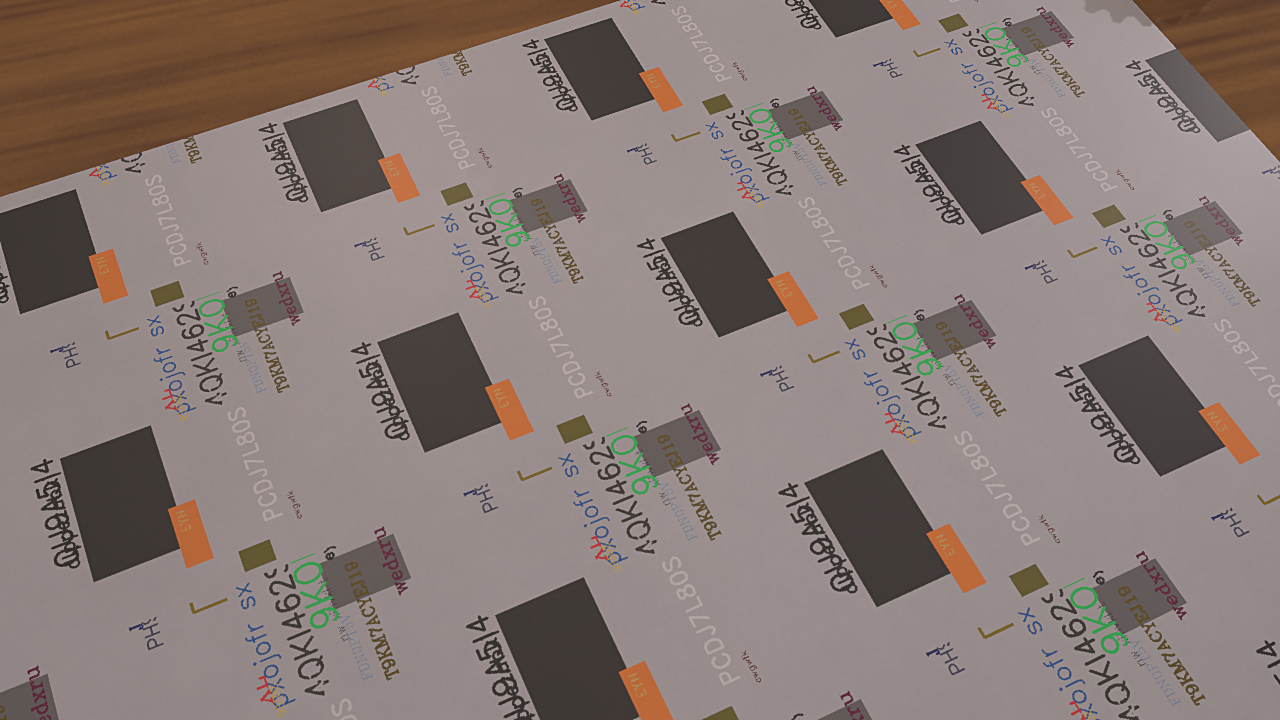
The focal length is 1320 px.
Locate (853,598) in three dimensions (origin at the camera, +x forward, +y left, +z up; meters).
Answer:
(0.197, -0.032, -0.036)

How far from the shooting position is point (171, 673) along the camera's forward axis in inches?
7.42

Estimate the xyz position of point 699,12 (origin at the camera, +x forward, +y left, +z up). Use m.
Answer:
(0.259, -0.012, 0.068)

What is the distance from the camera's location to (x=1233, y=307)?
0.226 meters

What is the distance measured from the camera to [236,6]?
25.7 centimetres

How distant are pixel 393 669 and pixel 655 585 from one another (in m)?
0.040

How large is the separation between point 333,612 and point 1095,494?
118 mm

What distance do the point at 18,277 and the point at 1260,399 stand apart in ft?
0.680

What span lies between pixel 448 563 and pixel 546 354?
0.129 feet

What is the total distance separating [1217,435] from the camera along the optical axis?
0.213 metres

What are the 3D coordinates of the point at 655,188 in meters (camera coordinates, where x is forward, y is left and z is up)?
(0.236, -0.003, 0.031)

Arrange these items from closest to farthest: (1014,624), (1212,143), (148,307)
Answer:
(1014,624) < (148,307) < (1212,143)

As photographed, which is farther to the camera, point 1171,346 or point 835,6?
point 835,6

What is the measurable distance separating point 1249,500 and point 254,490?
6.09 inches

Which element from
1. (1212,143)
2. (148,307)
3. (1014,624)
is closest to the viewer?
(1014,624)

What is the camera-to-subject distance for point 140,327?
0.218 metres

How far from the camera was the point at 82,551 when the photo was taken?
0.649 feet

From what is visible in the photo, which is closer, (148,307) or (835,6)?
(148,307)

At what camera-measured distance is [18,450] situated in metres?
0.206

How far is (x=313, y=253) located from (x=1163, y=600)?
0.485 feet

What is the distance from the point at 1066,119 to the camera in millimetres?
247

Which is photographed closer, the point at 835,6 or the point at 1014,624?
the point at 1014,624

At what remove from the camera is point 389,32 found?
0.835 ft
